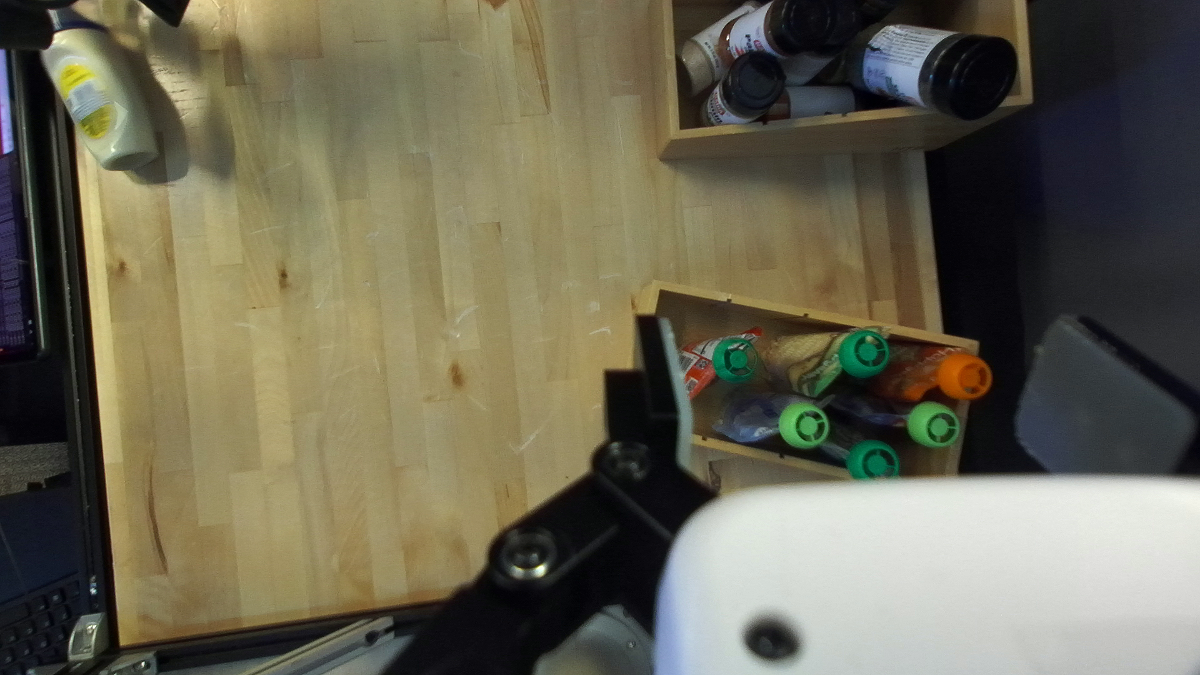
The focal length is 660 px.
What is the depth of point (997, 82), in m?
0.453
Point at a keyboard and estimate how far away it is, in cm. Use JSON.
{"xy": [39, 617], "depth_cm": 55.8}
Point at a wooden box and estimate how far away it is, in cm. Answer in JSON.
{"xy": [894, 130], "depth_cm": 55.9}
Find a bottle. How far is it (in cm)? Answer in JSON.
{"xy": [85, 64], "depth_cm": 52.2}
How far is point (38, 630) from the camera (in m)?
0.556
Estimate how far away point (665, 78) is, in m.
0.548
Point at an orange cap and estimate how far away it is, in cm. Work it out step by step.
Position in the image: (964, 374)
Edges: (964, 353), (964, 399)
Apparent span = 399 - 353 = 46 px
True span ~ 3.2 cm
Distance = focal length * true span / apparent span = 660 * 3.2 / 46 = 45.9 cm
